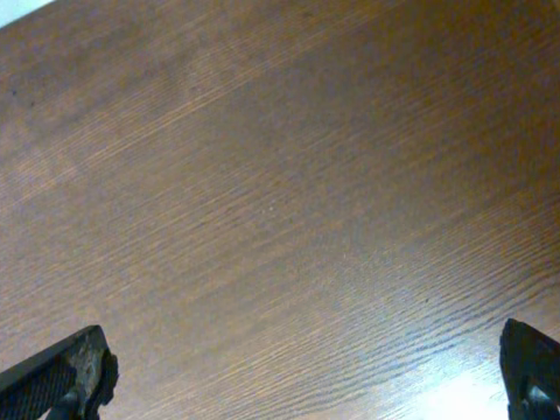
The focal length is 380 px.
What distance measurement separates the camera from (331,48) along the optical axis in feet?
1.064

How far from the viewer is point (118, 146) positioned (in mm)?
327

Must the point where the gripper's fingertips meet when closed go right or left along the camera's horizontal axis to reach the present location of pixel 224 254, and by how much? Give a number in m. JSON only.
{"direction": "left", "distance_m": 0.048}

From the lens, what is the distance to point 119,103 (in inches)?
13.00

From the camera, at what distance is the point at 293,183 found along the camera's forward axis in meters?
0.318

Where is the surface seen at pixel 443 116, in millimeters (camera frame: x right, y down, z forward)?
(139, -79, 315)

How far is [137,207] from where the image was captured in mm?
323

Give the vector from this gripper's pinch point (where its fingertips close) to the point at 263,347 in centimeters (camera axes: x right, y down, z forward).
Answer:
(-1.6, 7.8, 21.5)

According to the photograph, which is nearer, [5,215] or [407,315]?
[407,315]

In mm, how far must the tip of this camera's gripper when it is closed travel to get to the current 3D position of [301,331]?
225

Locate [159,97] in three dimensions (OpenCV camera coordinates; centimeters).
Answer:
(-10.4, -9.7, 32.9)

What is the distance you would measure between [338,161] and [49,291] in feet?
0.875

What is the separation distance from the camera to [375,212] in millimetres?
313

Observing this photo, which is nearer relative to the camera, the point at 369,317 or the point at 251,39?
the point at 369,317

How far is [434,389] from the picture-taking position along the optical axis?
0.301 m

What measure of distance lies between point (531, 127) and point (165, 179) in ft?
1.023

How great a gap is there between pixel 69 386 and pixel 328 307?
250mm

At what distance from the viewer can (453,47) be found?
1.047 feet

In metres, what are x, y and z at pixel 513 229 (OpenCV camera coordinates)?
(0.193, 0.016, 0.306)

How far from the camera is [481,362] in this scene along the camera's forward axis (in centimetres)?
30.0

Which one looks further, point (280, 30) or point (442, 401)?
point (280, 30)

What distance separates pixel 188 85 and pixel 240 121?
0.056m

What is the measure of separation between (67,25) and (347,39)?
0.814ft

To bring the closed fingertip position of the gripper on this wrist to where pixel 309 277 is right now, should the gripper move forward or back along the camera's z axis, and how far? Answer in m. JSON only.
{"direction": "forward", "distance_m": 0.217}

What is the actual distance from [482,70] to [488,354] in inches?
9.30
